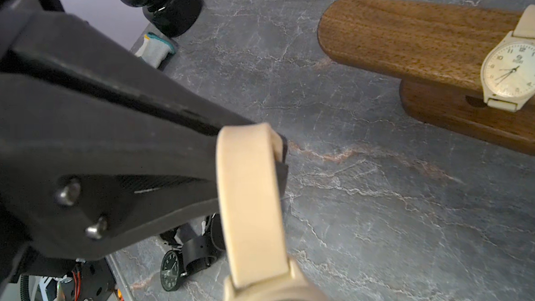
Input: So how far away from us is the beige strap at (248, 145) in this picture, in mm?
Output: 77 millimetres.
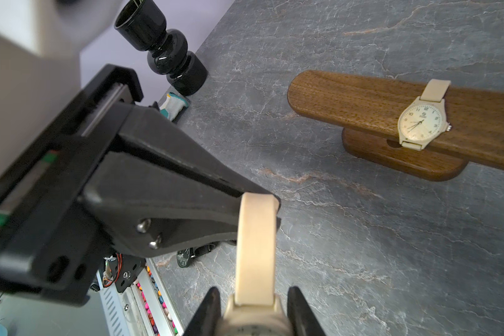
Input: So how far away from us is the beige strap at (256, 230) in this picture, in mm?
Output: 81 millimetres.
